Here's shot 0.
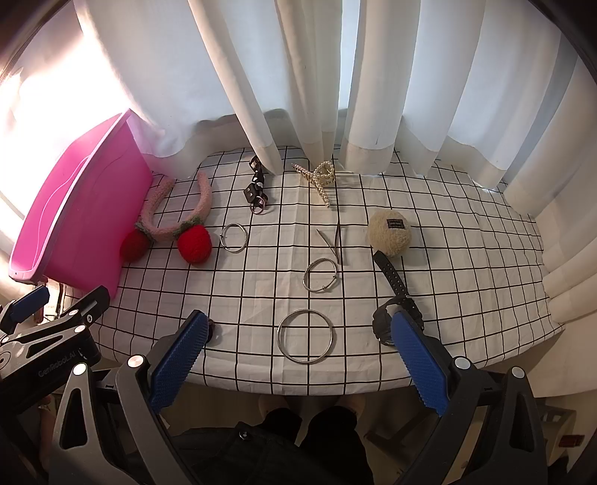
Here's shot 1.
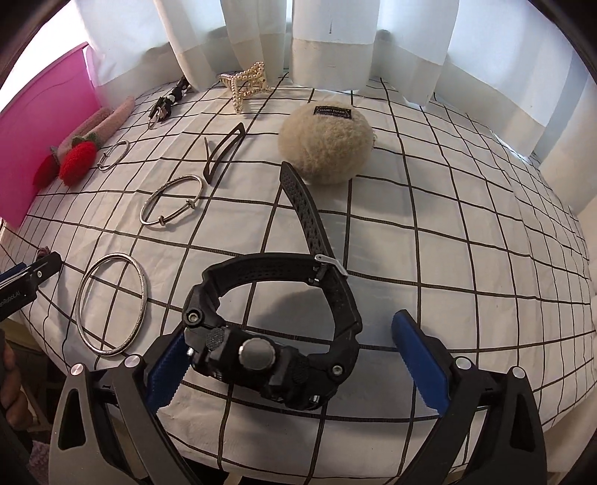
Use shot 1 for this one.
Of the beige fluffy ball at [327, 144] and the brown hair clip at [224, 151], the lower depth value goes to the beige fluffy ball.
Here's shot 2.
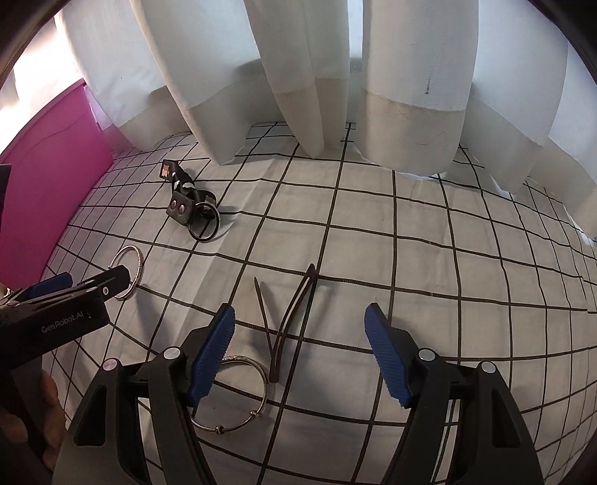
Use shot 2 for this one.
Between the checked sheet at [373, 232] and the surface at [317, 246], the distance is 4.0 cm.
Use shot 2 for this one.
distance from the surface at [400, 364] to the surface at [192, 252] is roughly 14.7 cm
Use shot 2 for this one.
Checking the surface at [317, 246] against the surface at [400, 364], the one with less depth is the surface at [400, 364].
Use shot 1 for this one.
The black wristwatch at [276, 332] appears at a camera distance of 10.7 cm.
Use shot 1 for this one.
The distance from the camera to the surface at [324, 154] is 12.1 cm.
